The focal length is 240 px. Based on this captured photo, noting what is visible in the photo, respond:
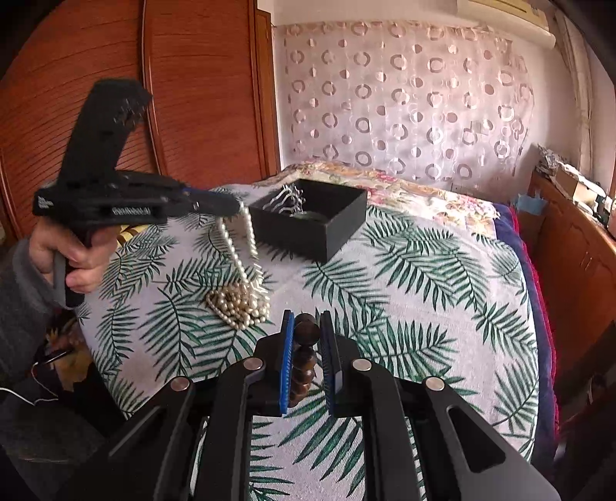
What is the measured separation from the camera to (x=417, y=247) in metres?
0.316

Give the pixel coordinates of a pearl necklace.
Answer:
(241, 297)

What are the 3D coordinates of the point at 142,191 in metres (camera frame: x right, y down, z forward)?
(-0.110, -0.046, 0.127)

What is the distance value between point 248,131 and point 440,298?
138.1 centimetres

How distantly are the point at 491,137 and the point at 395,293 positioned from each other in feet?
6.721

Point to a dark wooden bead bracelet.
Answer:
(304, 362)

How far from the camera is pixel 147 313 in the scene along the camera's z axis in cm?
24.6

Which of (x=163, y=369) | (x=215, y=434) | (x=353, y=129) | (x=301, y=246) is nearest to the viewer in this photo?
(x=215, y=434)

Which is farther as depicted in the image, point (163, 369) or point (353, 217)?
point (353, 217)

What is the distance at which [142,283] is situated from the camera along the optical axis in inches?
11.42

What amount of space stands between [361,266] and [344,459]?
21.9 cm

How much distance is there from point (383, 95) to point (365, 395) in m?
2.192

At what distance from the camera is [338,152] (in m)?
2.109

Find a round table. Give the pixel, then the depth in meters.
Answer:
(443, 270), 0.274 meters

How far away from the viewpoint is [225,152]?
3.759ft

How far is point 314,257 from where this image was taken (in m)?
0.302

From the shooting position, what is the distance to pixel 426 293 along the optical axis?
0.809 ft

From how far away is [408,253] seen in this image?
306 mm

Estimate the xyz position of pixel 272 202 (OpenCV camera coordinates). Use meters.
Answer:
(-0.053, -0.088, 0.355)

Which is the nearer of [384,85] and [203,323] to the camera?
[203,323]
